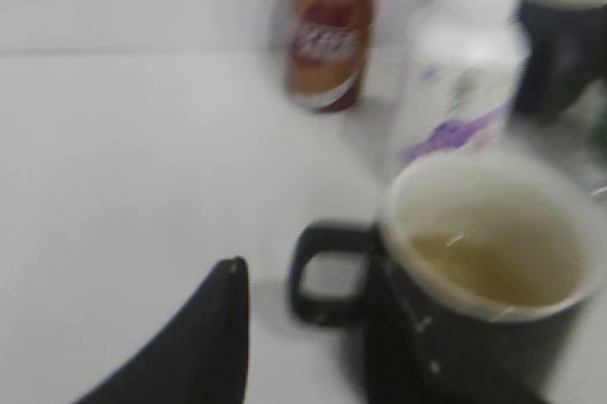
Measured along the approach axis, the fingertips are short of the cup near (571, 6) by 11 inches.
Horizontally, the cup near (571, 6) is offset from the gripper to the right.
